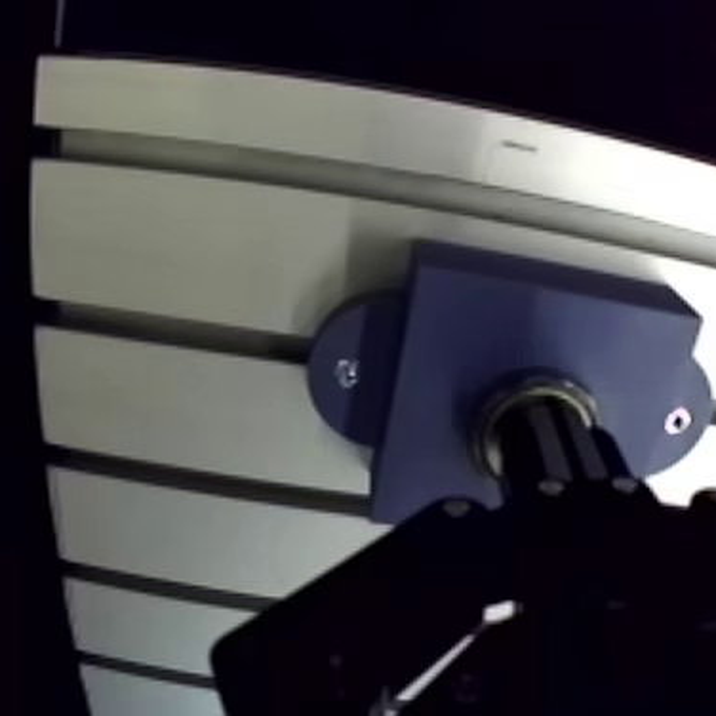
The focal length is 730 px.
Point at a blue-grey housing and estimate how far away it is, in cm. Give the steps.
Pixel: (545, 343)
Edges: (312, 401), (699, 327)
Span in pixels = √((699 − 312)² + (401 − 327)²) = 394 px
Physical span ≈ 10.5 cm
Depth = focal length × physical span / span in pixels = 730 × 10.5 / 394 = 19.5 cm
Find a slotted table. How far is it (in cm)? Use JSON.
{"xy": [193, 400], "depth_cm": 20.9}
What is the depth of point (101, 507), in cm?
22.4
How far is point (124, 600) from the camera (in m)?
0.24
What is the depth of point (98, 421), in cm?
21.0
